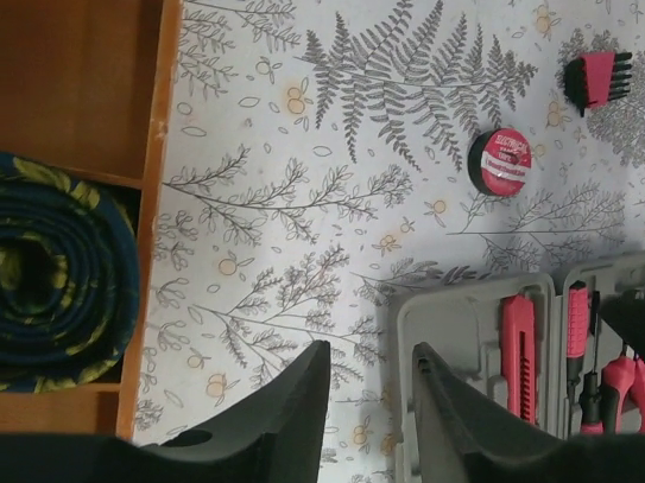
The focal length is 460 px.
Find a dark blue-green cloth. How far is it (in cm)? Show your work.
Pixel: (67, 252)
Endpoints: (68, 176), (68, 387)
Size in pixels = 387 - 176 = 211 px
Real size ≈ 7.9 cm
Depth = focal length × real size / size in pixels = 460 × 7.9 / 211 = 17.2 cm
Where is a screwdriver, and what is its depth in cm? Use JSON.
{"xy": [589, 396], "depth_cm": 36.0}
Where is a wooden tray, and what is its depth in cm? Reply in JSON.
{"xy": [86, 65], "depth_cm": 20.2}
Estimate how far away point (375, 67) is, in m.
0.259
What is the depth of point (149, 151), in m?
0.179
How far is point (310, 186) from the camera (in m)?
0.257
